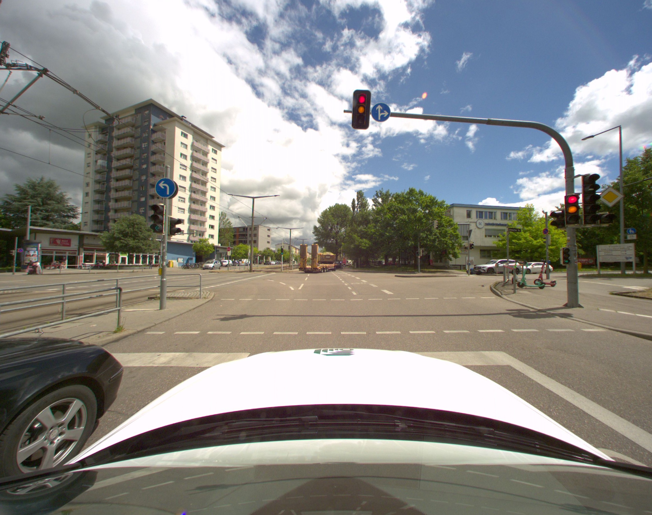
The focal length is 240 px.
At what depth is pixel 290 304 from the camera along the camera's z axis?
8062 mm

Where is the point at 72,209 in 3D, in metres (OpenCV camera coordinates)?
(-63.07, -11.28, 59.57)

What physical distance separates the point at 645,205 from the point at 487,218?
984 inches

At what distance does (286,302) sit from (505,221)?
148 ft

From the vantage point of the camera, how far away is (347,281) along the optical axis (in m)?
16.9

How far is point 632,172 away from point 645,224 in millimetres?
3535

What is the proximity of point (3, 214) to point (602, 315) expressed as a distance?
13.3m

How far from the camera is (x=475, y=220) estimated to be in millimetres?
40020

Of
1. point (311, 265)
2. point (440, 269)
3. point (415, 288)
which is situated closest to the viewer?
point (415, 288)

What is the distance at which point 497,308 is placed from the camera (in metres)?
7.04

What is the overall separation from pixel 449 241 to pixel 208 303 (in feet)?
103

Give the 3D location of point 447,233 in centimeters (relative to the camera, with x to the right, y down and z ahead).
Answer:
(1583, -294, 3301)

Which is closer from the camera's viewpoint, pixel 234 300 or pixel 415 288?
pixel 234 300

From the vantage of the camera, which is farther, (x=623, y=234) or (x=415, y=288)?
(x=623, y=234)

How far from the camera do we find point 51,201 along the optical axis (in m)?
54.0

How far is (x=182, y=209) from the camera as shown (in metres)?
62.1

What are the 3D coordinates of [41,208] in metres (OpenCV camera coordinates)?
(-61.42, -9.99, 51.88)

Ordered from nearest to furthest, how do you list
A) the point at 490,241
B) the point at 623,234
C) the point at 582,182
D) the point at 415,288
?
1. the point at 582,182
2. the point at 415,288
3. the point at 623,234
4. the point at 490,241

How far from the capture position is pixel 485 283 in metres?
13.9

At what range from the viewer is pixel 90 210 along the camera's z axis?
2658 inches

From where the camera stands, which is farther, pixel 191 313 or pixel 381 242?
pixel 381 242

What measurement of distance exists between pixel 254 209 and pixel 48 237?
120ft

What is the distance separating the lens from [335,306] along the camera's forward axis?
7.88 m
